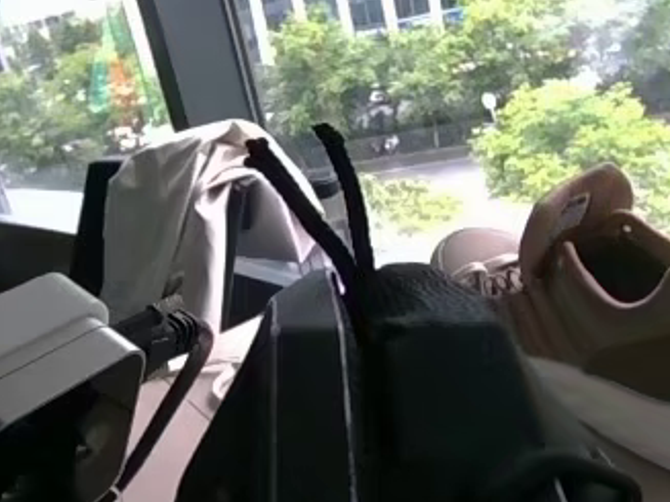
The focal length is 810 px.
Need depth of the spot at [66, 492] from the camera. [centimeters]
It's roughly 15.3cm from the lens.
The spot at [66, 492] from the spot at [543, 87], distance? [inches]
About 35.2in.
